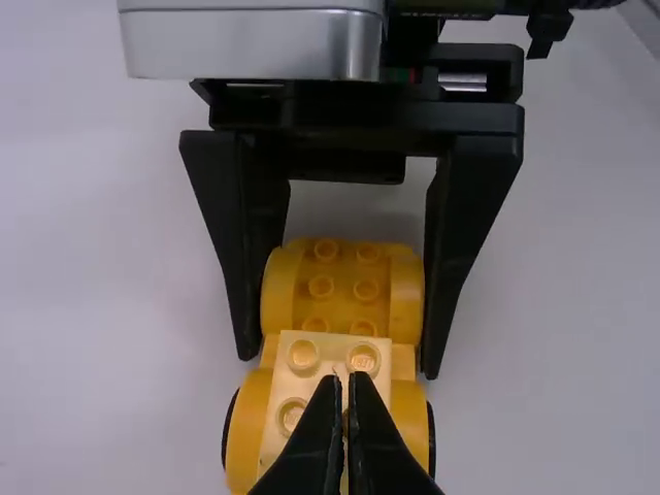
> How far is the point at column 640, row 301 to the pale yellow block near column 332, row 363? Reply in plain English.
The distance separating the point at column 640, row 301 and the pale yellow block near column 332, row 363 is roughly 13.8 cm.
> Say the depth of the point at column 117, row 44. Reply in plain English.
Looking through the camera, the point at column 117, row 44 is about 29.7 cm away.
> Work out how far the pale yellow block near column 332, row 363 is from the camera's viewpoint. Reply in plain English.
From where the picture was taken, the pale yellow block near column 332, row 363 is about 11.2 cm away.
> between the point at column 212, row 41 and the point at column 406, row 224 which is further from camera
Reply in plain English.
Of the point at column 212, row 41 and the point at column 406, row 224, the one with the larger depth is the point at column 406, row 224.
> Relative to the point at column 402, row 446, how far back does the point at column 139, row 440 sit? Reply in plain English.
The difference in camera distance, the point at column 139, row 440 minus the point at column 402, row 446, is 7.7 cm.
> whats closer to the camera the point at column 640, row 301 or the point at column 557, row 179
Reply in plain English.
Weighing the point at column 640, row 301 against the point at column 557, row 179 for camera distance, the nearer is the point at column 640, row 301.
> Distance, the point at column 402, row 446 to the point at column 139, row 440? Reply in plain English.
The direct distance between the point at column 402, row 446 and the point at column 139, row 440 works out to 11.6 cm.
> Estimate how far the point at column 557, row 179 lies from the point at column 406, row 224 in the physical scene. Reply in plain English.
The segment joining the point at column 406, row 224 and the point at column 557, row 179 has a length of 8.5 cm.
